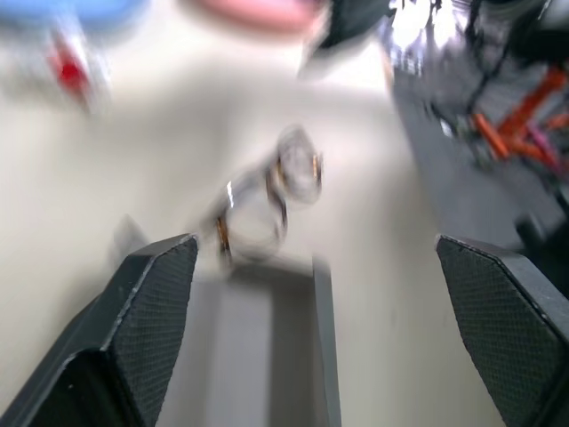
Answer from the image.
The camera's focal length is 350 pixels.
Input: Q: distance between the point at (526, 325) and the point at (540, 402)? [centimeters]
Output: 1.3 cm
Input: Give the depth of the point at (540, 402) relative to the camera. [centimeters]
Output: 6.1 cm
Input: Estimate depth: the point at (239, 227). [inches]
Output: 8.9 in
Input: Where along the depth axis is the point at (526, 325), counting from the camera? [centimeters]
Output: 6.4 cm
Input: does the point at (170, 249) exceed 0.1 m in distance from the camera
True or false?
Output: False
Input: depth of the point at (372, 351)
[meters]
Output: 0.195 m
